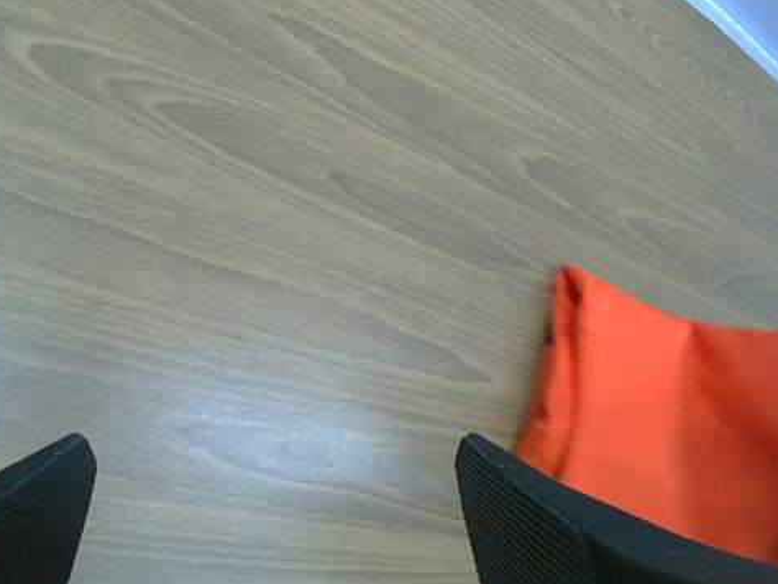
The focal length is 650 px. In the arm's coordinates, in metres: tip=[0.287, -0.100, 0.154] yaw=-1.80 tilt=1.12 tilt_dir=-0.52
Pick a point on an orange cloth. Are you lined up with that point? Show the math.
Orange cloth: at (681, 420)
Spot straight below the gripper: (115, 462)
Gap right in the image ≈ 0.379 m
Gap up in the image ≈ 0.030 m
Image right, in the arm's axes = (cos(yaw), sin(yaw)) = (cos(-1.80), sin(-1.80)) = (-0.227, -0.974)
Image up, in the arm's axes = (-sin(yaw), cos(yaw)) = (0.974, -0.227)
Move = gap right × image right + gap up × image up = 0.379 × (-0.227, -0.974) + 0.030 × (0.974, -0.227) = (-0.057, -0.376) m
New position = tip + move = (0.287, -0.100) + (-0.057, -0.376) = (0.230, -0.476) m
Length of the move = √((-0.057)² + (-0.376)²) = 0.380 m
Lined up (within 0.02 m)? 0.380 ≥ 0.02, so no
